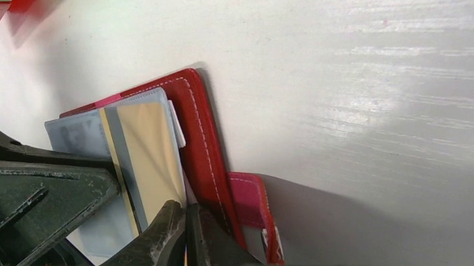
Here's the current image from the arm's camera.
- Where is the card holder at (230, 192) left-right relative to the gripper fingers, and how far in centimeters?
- Should be 1.7 cm right.
